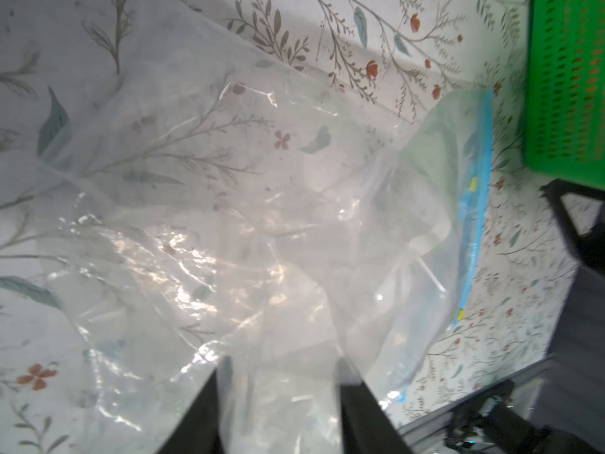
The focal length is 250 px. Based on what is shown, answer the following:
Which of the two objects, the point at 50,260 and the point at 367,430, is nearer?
the point at 367,430

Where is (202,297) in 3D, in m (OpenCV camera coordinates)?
(-0.066, 0.043, 0.163)

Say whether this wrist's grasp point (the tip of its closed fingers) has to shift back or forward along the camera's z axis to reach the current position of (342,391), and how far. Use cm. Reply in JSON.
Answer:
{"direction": "back", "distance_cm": 1.7}

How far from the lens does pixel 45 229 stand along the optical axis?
4.59 inches

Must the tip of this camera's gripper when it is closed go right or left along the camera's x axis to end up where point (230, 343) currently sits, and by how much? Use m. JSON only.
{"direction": "left", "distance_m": 0.047}

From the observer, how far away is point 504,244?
372mm

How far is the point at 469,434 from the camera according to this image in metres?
0.433

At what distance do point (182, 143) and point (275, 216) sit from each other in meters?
0.073

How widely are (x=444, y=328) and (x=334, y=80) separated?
31.3cm

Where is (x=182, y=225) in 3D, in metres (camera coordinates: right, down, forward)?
(-0.073, -0.001, 0.149)

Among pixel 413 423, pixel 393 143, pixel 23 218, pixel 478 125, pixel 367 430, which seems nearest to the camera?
pixel 367 430

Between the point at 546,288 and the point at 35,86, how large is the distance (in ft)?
2.343

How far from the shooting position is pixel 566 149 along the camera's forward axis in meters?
0.289

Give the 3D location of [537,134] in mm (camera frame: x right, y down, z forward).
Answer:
(266, -99, 306)

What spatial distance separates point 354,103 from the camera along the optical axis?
191 millimetres

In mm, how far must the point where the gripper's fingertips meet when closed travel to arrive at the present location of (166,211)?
105

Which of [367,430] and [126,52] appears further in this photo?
[126,52]

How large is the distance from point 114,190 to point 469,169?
1.054 ft

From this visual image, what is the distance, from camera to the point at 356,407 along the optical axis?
0.235 feet

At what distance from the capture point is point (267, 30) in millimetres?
148

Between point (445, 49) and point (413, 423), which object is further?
point (413, 423)

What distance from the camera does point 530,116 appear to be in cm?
30.4

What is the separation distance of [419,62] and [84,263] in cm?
26.9

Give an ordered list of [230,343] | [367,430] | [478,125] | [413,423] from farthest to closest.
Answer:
[413,423], [478,125], [230,343], [367,430]

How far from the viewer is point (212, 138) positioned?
0.481 ft

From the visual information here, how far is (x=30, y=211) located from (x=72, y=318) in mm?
57

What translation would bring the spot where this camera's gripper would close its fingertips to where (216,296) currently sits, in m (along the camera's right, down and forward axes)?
(-0.052, -0.006, 0.072)
